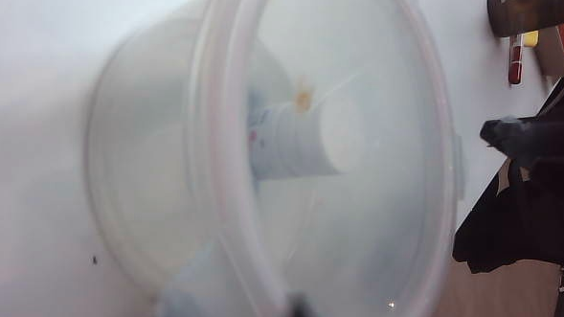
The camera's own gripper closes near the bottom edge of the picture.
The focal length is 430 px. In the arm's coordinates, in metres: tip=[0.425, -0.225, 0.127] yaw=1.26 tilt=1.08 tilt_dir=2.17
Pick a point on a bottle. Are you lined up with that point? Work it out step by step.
Bottle: at (296, 147)
Going straight down, the gripper lands at: (62, 285)
Gap right in the image ≈ 0.059 m
Gap up in the image ≈ 0.054 m
Image right, in the arm's axes = (cos(yaw), sin(yaw)) = (cos(1.26), sin(1.26)) = (0.306, 0.952)
Image up, in the arm's axes = (-sin(yaw), cos(yaw)) = (-0.952, 0.306)
Move = gap right × image right + gap up × image up = 0.059 × (0.306, 0.952) + 0.054 × (-0.952, 0.306) = (-0.033, 0.073) m
Goal = tip + move = (0.425, -0.225) + (-0.033, 0.073) = (0.392, -0.152) m
Distance to move = √((-0.033)² + 0.073²) = 0.080 m
Lined up (within 0.02 m)? 0.080 ≥ 0.02, so no
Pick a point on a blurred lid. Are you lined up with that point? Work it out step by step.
Blurred lid: at (216, 175)
Going straight down, the gripper lands at: (62, 285)
Gap right in the image ≈ -0.003 m
Gap up in the image ≈ 0.031 m
Image right, in the arm's axes = (cos(yaw), sin(yaw)) = (cos(1.26), sin(1.26)) = (0.306, 0.952)
Image up, in the arm's axes = (-sin(yaw), cos(yaw)) = (-0.952, 0.306)
Move = gap right × image right + gap up × image up = -0.003 × (0.306, 0.952) + 0.031 × (-0.952, 0.306) = (-0.030, 0.007) m
Goal = tip + move = (0.425, -0.225) + (-0.030, 0.007) = (0.395, -0.218) m
Distance to move = √((-0.030)² + 0.007²) = 0.031 m
Lined up (within 0.02 m)? 0.031 ≥ 0.02, so no
